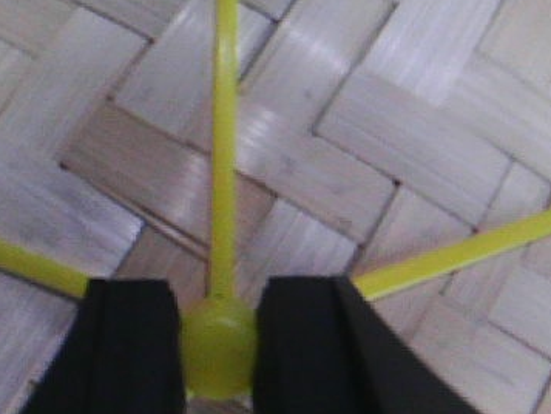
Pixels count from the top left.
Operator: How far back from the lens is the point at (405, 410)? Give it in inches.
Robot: 3.4 inches
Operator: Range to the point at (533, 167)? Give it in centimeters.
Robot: 14.1 centimeters
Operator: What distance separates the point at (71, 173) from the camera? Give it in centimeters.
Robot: 12.9 centimeters
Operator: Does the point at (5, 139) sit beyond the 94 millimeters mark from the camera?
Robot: Yes
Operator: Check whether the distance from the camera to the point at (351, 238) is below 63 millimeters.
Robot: No
